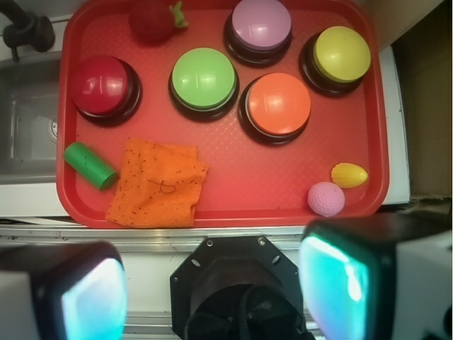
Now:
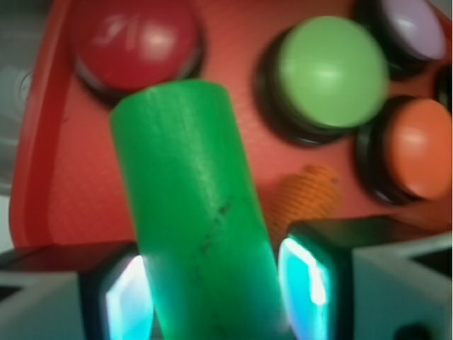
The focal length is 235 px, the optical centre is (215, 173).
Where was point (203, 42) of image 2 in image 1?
[137, 80]
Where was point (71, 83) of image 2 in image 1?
[79, 115]
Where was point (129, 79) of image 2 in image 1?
[103, 106]
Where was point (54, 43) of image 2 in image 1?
[66, 97]
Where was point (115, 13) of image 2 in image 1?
[91, 78]
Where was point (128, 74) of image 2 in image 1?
[102, 104]
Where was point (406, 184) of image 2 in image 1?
[266, 127]
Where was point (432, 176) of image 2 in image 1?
[286, 118]
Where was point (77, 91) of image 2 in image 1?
[82, 119]
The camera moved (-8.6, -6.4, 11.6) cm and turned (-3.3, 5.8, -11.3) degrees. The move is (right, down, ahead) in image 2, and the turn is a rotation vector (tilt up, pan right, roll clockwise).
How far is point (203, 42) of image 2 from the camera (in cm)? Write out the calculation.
Same point in image 1: (137, 80)
Lens distortion: small
With the camera's turn undone = (137, 80) rotated by (3.3, -5.8, 11.3) degrees = (130, 43)
Disparity in x = 130 - 203 = -73 px
Pixels from centre = 130 - 215 = -85 px
Depth = (focal length * move right - pixels from centre * move ahead) / disparity = (235 * (-8.6) - (-85) * 11.6) / (-73) = (-2021 - (-986)) / (-73) = -1035 / (-73) = 14.2 cm
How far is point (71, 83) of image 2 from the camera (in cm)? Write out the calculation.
Same point in image 1: (79, 115)
Lens distortion: too large to triangulate
Depth by eye ≈ 14.7 cm
